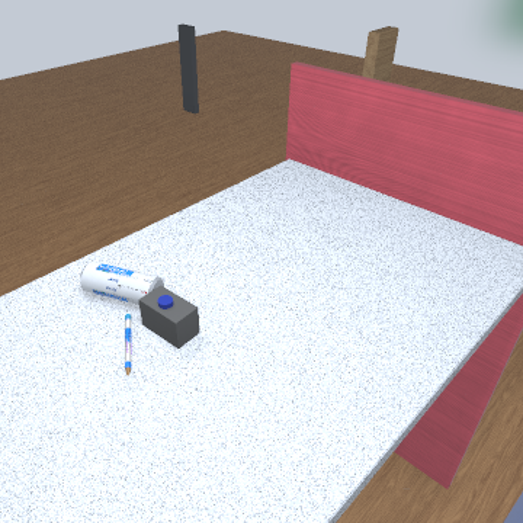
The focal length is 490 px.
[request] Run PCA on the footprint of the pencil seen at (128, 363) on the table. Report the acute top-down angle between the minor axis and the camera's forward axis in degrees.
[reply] 78
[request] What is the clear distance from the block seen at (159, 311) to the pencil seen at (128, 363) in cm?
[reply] 1.7
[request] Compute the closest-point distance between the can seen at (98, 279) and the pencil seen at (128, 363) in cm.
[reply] 2.1
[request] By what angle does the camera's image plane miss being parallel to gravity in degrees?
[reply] 36
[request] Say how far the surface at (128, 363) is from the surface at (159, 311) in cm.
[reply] 8.6
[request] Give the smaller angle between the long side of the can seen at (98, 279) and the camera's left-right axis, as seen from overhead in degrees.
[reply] 18
